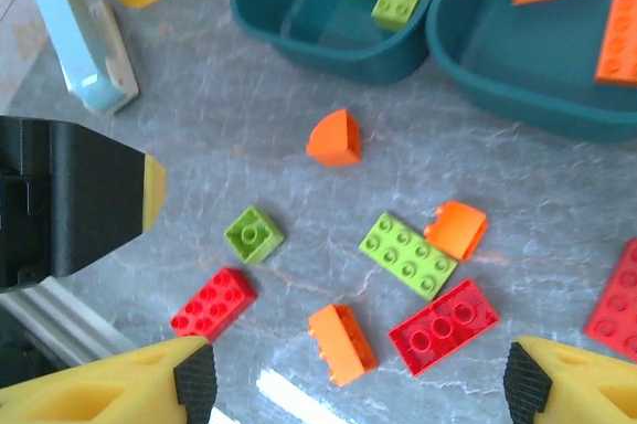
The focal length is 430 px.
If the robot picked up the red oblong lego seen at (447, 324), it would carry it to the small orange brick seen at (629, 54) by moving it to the right in the frame.
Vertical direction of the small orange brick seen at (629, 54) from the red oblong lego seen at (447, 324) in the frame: up
